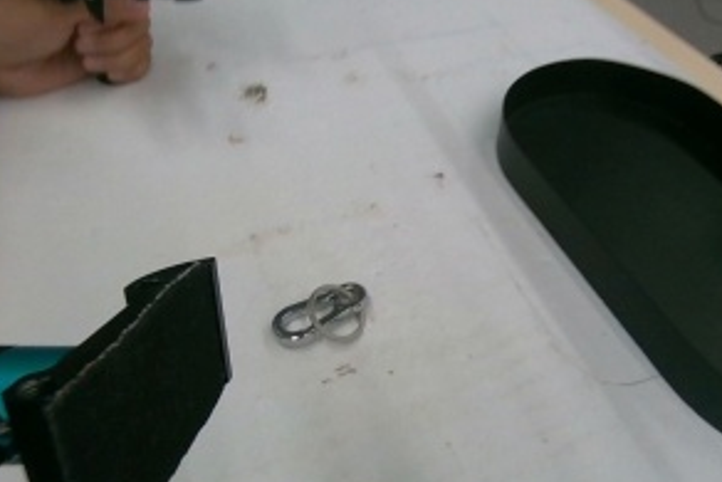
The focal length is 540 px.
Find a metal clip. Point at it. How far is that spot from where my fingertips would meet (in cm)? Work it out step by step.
Where the fingertips would meet: at (464, 297), depth ~ 11.2 cm
Metal clip: at (332, 302), depth ~ 26.6 cm
Ahead = object depth - fingertip depth = 26.6 - 11.2 = 15.4 cm
Right of the fingertips ~ -5.3 cm
Down from the fingertips ~ 1.4 cm
Distance = sqrt(ahead**2 + right**2 + down**2) = sqrt(15.4**2 + (-5.3)**2 + 1.4**2) = 16.3 cm
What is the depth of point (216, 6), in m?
0.472
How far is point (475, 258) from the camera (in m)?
0.296
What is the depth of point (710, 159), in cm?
36.2
